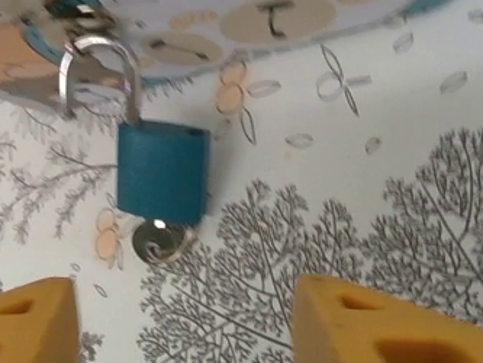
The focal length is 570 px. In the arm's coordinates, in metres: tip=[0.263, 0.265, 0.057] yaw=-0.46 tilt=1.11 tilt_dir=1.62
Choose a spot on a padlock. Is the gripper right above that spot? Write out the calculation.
Padlock: at (163, 157)
Going straight down, the gripper lands at: (331, 321)
Error right in the picture ~ -0.032 m
Error up in the picture ~ 0.040 m
Picture right, in the arm's axes = (cos(yaw), sin(yaw)) = (cos(-0.46), sin(-0.46)) = (0.896, -0.444)
Picture up, in the arm's axes = (-sin(yaw), cos(yaw)) = (0.444, 0.896)
Move = error right * picture right + error up * picture up = -0.032 * (0.896, -0.444) + 0.040 * (0.444, 0.896) = (-0.011, 0.050) m
Goal = tip + move = (0.263, 0.265) + (-0.011, 0.050) = (0.252, 0.315) m
Length of the move = sqrt((-0.011)**2 + 0.050**2) = 0.051 m
Lined up (within 0.02 m)? 0.051 >= 0.02, so no
